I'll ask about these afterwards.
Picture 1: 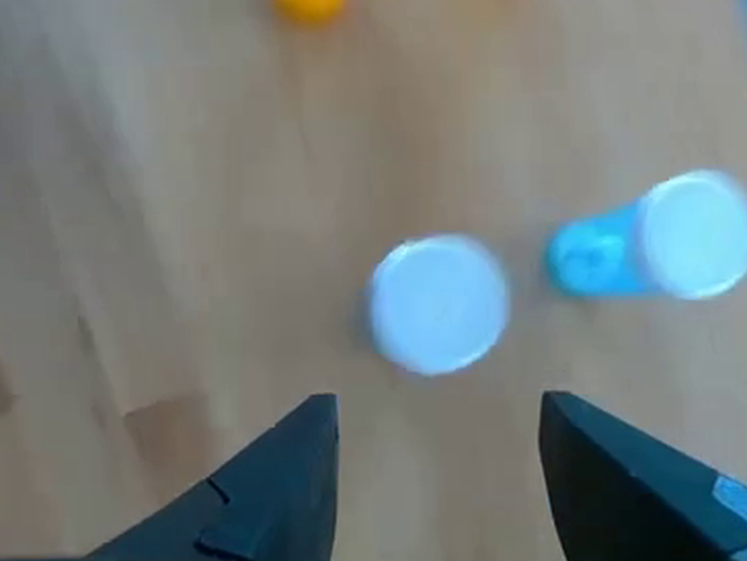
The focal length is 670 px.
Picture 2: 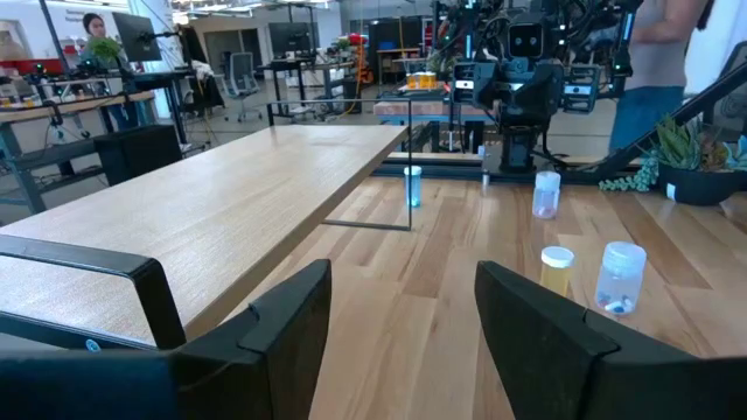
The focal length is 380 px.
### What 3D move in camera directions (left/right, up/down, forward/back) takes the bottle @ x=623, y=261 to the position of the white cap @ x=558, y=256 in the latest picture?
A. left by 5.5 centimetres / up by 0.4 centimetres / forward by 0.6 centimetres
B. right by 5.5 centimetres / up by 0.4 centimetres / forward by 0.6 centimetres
A

